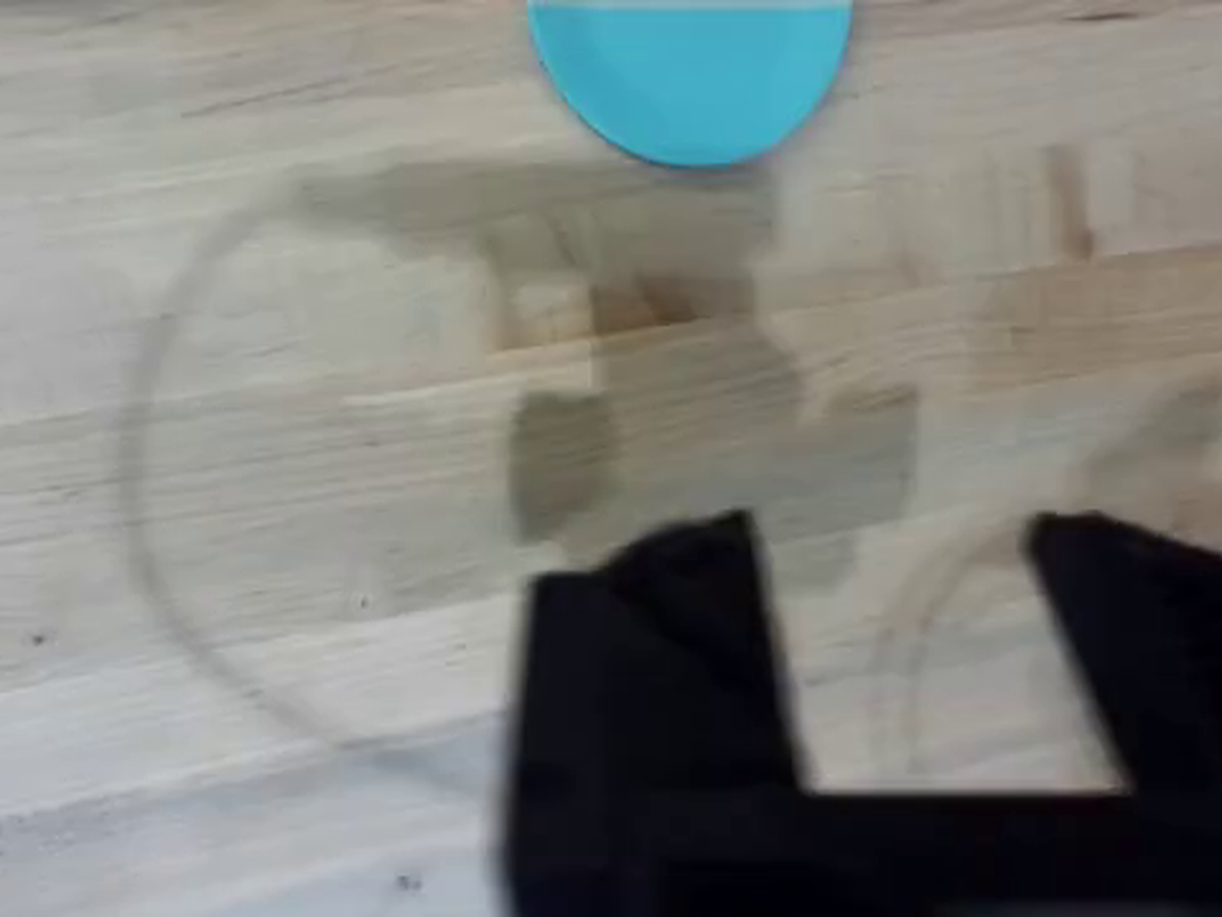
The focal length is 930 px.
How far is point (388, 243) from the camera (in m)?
0.325
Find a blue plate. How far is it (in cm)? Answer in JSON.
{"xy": [693, 77], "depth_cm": 32.7}
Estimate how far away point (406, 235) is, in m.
0.325
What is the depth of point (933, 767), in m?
0.401
